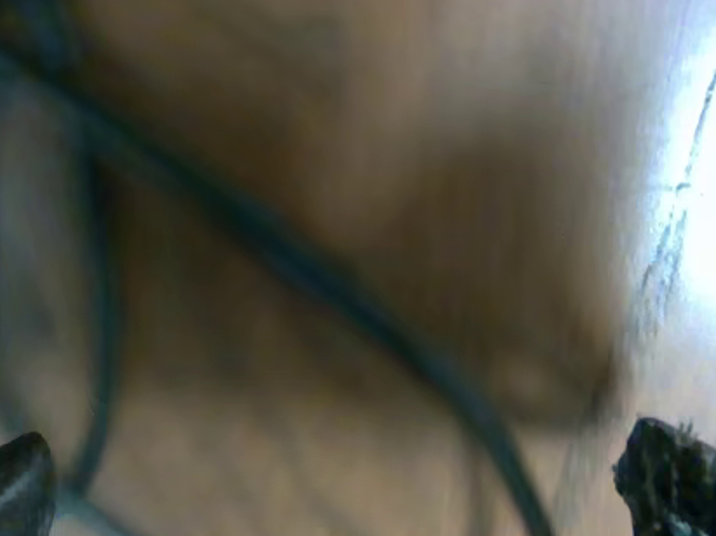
the surface at (331, 484) distance to camera (centimeters): 12.1
estimated depth of the surface at (516, 529) (centimeters): 12.0
the surface at (39, 422) depth (centimeters): 12.5
